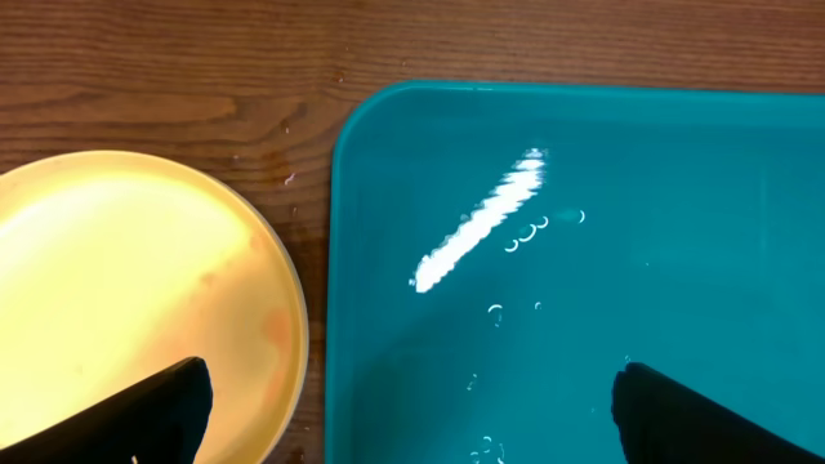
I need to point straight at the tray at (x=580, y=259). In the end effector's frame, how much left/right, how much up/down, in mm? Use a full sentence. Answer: To center the tray at (x=580, y=259) on the tool axis, the gripper moves 96 mm right and 48 mm down.
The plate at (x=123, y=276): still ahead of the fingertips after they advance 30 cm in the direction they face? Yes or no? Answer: No
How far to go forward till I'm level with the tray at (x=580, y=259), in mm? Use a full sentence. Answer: Along the gripper's pointing direction, the tray at (x=580, y=259) lies ahead of the fingertips by 139 mm.
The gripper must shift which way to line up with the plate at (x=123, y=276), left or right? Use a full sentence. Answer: With respect to the fingers, the plate at (x=123, y=276) is located on the left.
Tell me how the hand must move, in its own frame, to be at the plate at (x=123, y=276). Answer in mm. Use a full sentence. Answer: The fingertips will meet the plate at (x=123, y=276) after a gripper-frame move of 155 mm left, 46 mm down and 117 mm forward.
